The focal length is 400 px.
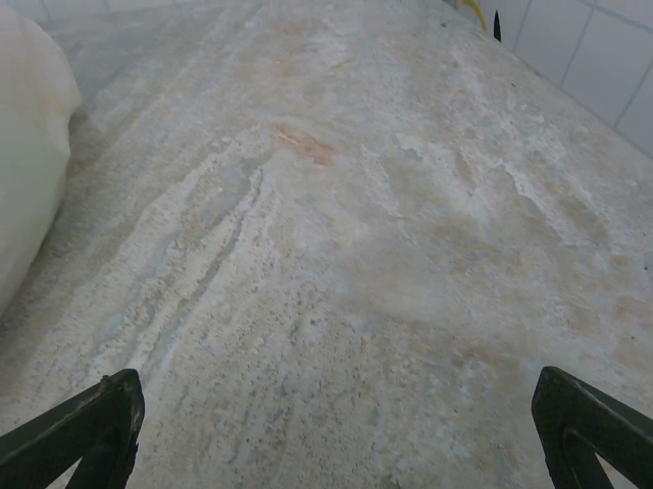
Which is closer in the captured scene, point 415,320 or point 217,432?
point 217,432

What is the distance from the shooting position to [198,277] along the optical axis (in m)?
0.177

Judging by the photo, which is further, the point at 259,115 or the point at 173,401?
the point at 259,115

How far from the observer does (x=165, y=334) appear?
15.9 centimetres

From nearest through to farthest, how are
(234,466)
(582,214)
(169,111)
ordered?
(234,466) < (582,214) < (169,111)

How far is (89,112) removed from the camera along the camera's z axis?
0.278 meters

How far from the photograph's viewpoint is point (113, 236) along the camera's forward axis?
196 millimetres

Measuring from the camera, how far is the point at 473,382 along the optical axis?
14.2cm

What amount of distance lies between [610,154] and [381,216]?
0.468 ft

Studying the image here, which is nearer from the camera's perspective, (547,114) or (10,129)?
(10,129)

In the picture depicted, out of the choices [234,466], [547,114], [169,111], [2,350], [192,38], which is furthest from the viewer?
[192,38]

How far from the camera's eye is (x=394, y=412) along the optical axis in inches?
5.36

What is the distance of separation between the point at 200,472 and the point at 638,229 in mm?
212

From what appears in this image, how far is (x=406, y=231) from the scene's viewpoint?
0.191m

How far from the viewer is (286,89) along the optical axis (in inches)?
11.32

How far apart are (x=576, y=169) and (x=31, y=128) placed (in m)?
0.273

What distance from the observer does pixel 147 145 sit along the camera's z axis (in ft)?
0.813

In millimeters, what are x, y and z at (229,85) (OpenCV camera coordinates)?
(-75, -119, 296)

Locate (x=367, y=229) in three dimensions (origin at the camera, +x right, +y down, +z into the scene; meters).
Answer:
(0.018, -0.007, 0.192)

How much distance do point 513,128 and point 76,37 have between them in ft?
1.299

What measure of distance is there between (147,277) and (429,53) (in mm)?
271

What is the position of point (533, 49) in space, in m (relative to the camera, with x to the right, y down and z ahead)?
(0.196, -0.189, 0.381)

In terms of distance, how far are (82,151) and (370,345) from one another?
8.56 inches
